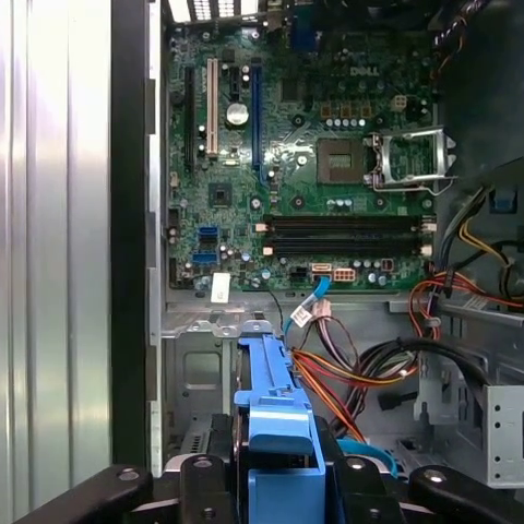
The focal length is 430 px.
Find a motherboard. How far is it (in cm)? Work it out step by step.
Position in the image: (275, 202)
Endpoints: (298, 290), (302, 43)
Size in pixels = √((302 − 298)² + (290 − 43)²) = 247 px
Real size ≈ 22.7 cm
Distance = focal length × real size ÷ size in pixels = 430 × 22.7 ÷ 247 = 39.5 cm
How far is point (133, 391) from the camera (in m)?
0.241
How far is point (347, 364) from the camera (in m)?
0.376
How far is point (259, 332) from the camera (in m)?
0.239
